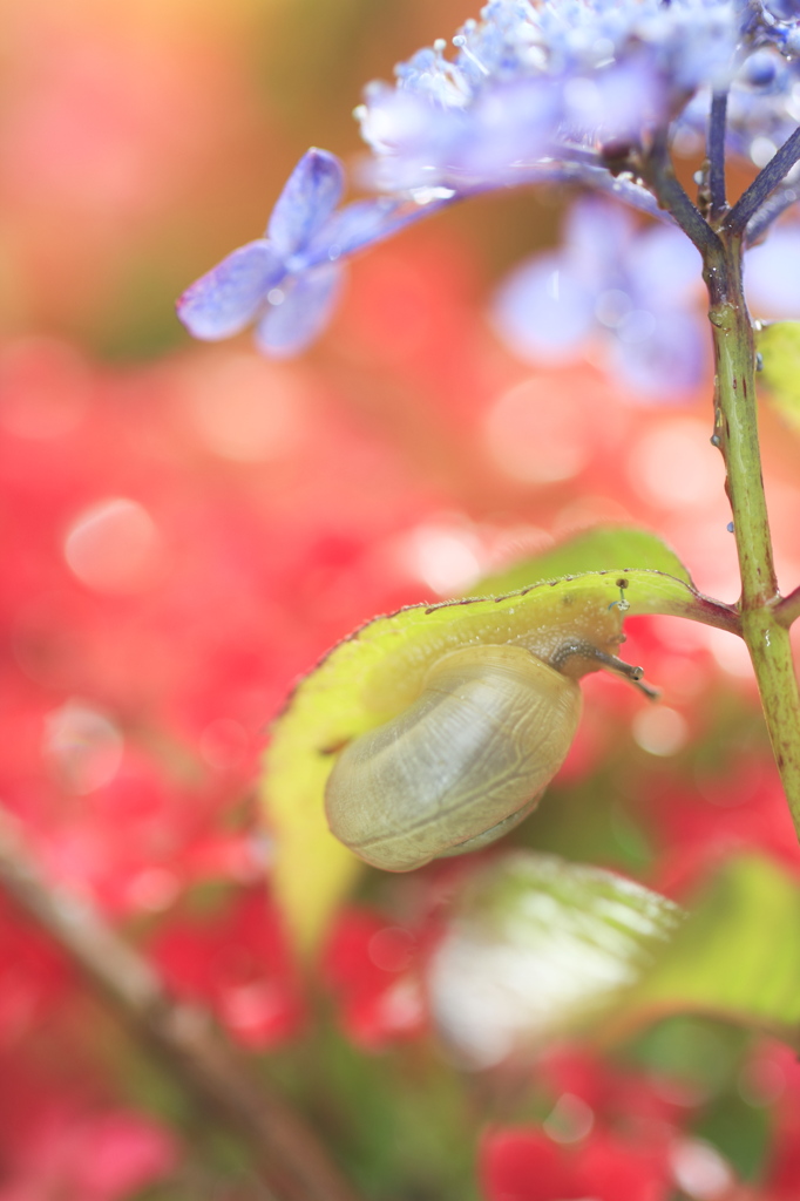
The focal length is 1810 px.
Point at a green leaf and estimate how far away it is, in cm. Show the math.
Pixel: (398, 682)
Edge pixels: (268, 814), (660, 572)
Apparent size = √((660 − 268)² + (814 − 572)²) = 461 px
Physical size ≈ 2.9 cm
Depth = focal length × physical size / apparent size = 1810 × 2.9 / 461 = 11.4 cm
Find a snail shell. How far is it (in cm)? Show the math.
Pixel: (455, 760)
Edge pixels: (345, 845), (565, 677)
Apparent size = √((565 − 345)² + (845 − 677)²) = 277 px
Physical size ≈ 1.6 cm
Depth = focal length × physical size / apparent size = 1810 × 1.6 / 277 = 10.5 cm
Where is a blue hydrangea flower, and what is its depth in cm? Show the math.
Pixel: (291, 260)
Edge pixels: (207, 340), (385, 198)
Apparent size = √((385 − 207)² + (340 − 198)²) = 228 px
Physical size ≈ 1.5 cm
Depth = focal length × physical size / apparent size = 1810 × 1.5 / 228 = 11.9 cm
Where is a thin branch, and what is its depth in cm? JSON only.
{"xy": [717, 153], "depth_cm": 10.6}
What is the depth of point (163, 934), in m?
0.157
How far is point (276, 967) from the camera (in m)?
0.155
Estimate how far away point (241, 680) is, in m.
0.166
